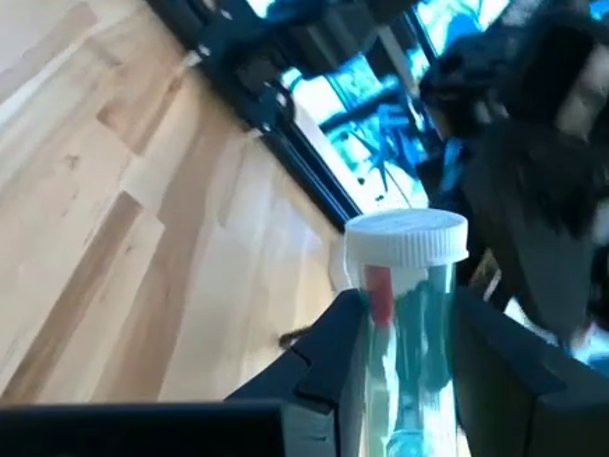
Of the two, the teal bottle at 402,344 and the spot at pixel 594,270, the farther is the spot at pixel 594,270.
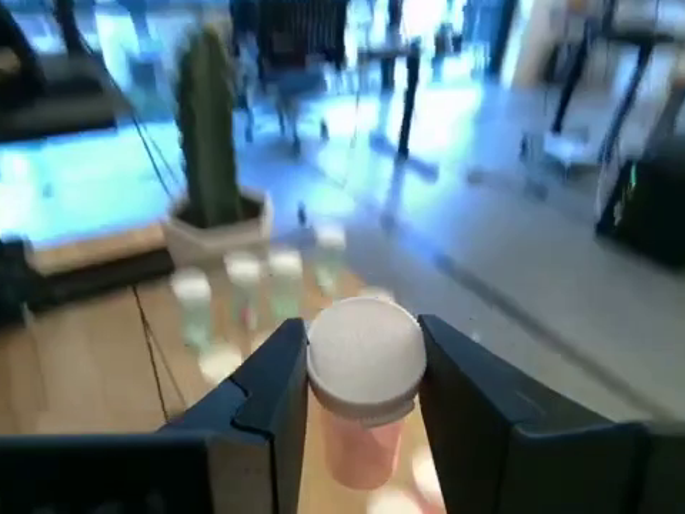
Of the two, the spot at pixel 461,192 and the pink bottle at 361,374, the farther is the spot at pixel 461,192.
